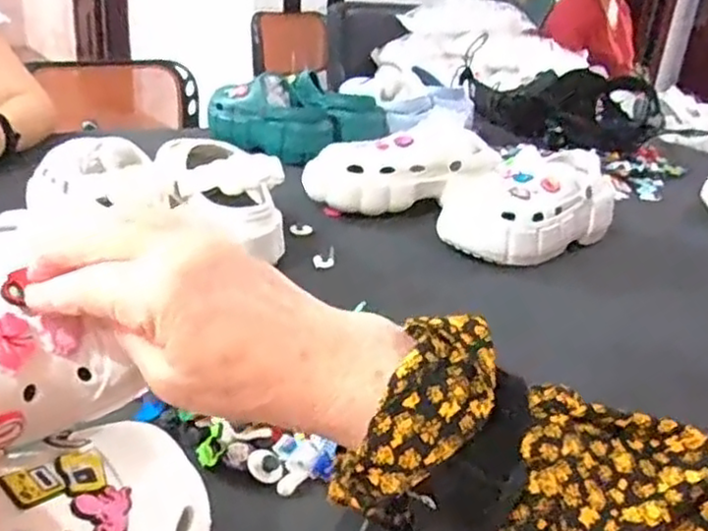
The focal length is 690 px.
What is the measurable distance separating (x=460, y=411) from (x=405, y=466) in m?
0.029

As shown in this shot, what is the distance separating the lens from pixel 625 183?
3.974ft

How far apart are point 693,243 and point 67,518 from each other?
96.0 centimetres

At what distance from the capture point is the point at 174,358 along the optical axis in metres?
0.255

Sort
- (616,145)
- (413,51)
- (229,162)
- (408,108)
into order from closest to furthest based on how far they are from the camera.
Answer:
(229,162), (408,108), (616,145), (413,51)

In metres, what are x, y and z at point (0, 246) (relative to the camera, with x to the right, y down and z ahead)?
(-0.161, -0.009, 0.315)

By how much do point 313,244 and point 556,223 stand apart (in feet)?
0.958

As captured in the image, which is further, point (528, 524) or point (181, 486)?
point (181, 486)

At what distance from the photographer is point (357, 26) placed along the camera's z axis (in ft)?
8.283

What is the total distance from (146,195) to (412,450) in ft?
1.812

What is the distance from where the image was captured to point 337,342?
0.887ft

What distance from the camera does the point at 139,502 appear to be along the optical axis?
0.327 meters

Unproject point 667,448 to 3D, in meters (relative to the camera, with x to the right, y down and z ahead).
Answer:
(0.125, 0.073, 0.277)

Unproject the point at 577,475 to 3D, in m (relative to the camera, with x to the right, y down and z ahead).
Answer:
(0.081, 0.076, 0.250)

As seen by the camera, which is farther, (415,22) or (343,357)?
(415,22)

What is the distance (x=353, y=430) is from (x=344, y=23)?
241.2cm

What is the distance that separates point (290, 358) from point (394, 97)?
1.059 m

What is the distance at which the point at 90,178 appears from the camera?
2.363 ft

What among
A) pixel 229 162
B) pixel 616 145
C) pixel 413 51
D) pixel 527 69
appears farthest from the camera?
pixel 413 51

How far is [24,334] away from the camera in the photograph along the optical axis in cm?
29.5

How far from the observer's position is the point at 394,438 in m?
0.254

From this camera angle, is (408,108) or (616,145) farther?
(616,145)

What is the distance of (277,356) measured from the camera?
0.854 feet
